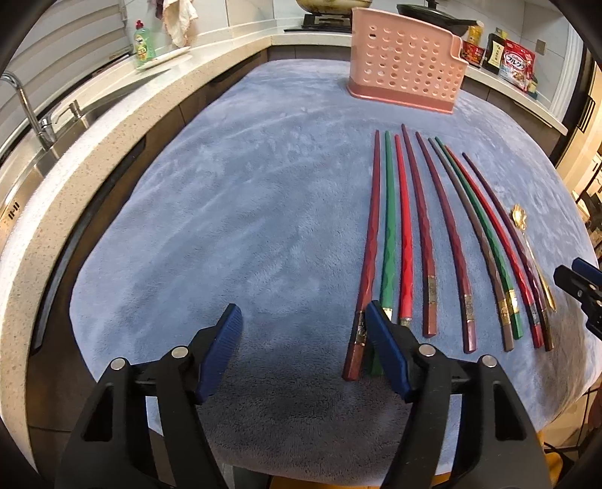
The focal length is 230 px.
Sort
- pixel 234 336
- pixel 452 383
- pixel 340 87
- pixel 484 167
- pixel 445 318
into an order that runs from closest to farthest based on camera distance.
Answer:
pixel 452 383 → pixel 234 336 → pixel 445 318 → pixel 484 167 → pixel 340 87

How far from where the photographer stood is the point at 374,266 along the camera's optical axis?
0.14 metres

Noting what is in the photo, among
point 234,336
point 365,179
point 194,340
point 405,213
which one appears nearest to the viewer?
point 194,340

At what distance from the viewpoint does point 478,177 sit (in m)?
0.20

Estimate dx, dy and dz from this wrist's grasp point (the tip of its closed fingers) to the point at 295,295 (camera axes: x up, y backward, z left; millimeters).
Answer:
(4, -5, 3)

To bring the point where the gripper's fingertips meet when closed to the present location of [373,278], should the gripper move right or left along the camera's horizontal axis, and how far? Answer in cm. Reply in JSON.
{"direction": "right", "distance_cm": 4.5}

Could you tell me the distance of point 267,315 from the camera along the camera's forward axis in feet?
0.42

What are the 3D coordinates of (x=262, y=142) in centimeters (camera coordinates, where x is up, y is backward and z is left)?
(10.3, -21.7, 4.0)

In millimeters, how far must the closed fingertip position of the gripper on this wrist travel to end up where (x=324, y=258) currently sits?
34

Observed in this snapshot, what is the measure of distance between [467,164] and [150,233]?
333mm

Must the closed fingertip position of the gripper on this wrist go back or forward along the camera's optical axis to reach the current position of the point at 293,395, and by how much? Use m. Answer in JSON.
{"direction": "back", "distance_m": 0.026}

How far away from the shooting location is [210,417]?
0.311 ft

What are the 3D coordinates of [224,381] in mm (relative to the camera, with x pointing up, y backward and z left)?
(-77, -107, 43)

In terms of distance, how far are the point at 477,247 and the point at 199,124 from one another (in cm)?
33.6

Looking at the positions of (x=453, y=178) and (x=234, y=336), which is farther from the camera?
(x=453, y=178)

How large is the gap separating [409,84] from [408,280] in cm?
29.9

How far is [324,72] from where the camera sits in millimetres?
364

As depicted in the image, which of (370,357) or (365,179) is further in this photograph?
(365,179)

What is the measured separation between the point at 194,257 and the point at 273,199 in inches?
2.89

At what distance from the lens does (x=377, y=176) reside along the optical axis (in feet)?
0.61

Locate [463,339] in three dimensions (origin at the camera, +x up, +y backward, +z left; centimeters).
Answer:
(-6.3, -11.4, -10.5)

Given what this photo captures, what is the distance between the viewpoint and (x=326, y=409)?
0.326ft

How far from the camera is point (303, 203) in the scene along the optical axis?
0.17m

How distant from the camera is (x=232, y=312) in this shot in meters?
0.11

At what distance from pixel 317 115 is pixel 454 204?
18.5cm

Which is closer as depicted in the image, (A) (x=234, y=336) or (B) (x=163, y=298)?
(A) (x=234, y=336)

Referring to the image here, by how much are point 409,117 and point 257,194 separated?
243 mm
